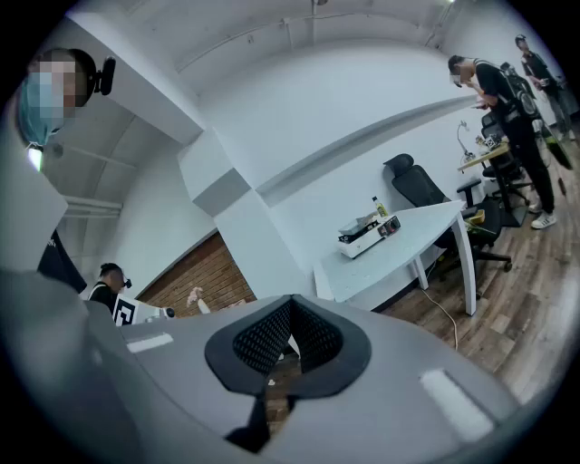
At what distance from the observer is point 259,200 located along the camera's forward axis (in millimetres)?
934

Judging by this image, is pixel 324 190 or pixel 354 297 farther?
pixel 324 190

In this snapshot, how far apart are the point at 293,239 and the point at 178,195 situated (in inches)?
46.05

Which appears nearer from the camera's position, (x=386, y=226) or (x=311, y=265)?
(x=386, y=226)

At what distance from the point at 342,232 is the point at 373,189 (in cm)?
55.5

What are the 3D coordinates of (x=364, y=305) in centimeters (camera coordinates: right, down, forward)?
(62.1, 64.3, 100.4)

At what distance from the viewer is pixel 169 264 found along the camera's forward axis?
1110 millimetres

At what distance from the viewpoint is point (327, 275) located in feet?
2.106

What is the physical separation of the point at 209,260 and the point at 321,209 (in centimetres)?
110.6

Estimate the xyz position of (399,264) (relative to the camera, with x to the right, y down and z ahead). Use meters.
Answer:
(0.347, 0.109, 0.371)

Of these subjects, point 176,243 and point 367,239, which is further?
point 176,243

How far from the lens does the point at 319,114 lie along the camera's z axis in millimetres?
907

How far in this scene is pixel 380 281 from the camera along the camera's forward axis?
1.218 ft

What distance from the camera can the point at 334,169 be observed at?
3.410ft

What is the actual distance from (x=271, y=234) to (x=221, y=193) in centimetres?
45.1

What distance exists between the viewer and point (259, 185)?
951mm

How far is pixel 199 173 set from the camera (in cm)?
82.6

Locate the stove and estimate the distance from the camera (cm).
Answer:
(370, 235), 61.7 cm
